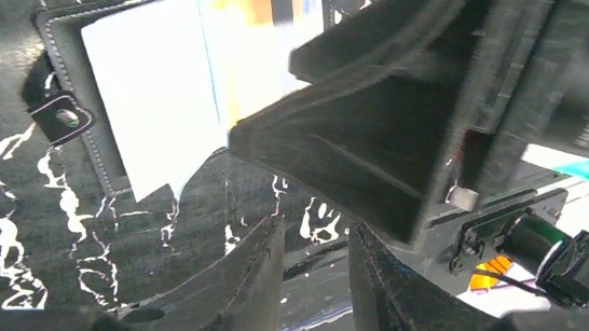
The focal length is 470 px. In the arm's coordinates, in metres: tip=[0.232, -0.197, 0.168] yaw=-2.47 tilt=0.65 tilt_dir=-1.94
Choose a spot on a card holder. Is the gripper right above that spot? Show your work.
Card holder: pixel (60, 22)
Spot straight below the gripper: (166, 82)
Offset right in the image ~ -0.044 m
Offset up in the image ~ 0.038 m
Image right, in the arm's axes = (cos(yaw), sin(yaw)) = (cos(-2.47), sin(-2.47)) = (-0.783, -0.622)
Image up, in the arm's axes = (-sin(yaw), cos(yaw)) = (0.622, -0.783)
Move = offset right * image right + offset up * image up = -0.044 * (-0.783, -0.622) + 0.038 * (0.622, -0.783) = (0.058, -0.002) m
Target = tip + move = (0.232, -0.197) + (0.058, -0.002) = (0.290, -0.199) m
Length of the move = sqrt(0.058**2 + (-0.002)**2) = 0.058 m
Lined up (within 0.02 m)? 0.058 >= 0.02, so no
